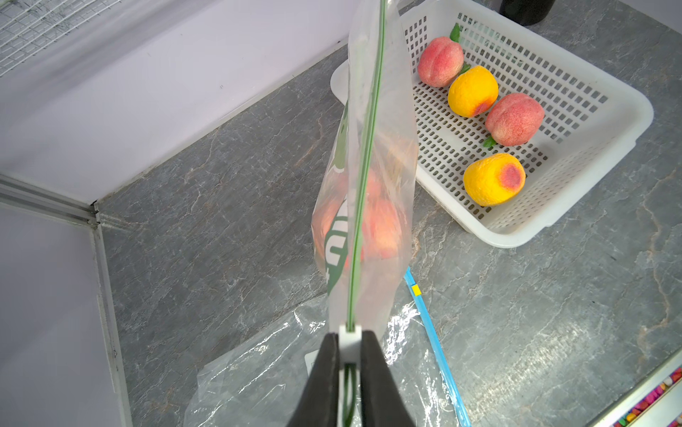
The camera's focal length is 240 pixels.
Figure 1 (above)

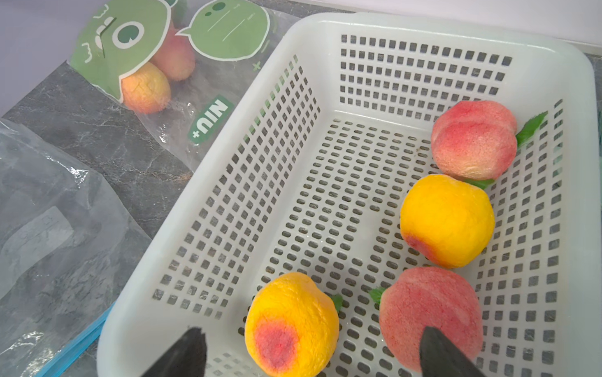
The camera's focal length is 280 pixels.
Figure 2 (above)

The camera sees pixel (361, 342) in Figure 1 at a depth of 8.7 centimeters.
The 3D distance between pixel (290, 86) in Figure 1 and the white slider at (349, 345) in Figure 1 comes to 55.8 centimeters.
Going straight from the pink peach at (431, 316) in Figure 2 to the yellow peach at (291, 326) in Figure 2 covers 9.3 centimeters.
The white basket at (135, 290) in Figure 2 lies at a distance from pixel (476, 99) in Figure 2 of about 33.4 centimeters.
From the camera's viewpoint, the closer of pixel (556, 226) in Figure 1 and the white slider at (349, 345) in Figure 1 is the white slider at (349, 345) in Figure 1.
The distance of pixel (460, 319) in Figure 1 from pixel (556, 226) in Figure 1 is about 19.4 centimeters.
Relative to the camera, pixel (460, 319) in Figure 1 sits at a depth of 33.4 centimeters.
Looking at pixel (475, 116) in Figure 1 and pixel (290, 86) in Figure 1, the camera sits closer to pixel (475, 116) in Figure 1.
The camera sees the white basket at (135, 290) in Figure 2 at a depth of 19.3 centimeters.
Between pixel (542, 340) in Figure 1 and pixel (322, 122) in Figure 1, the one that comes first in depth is pixel (542, 340) in Figure 1.
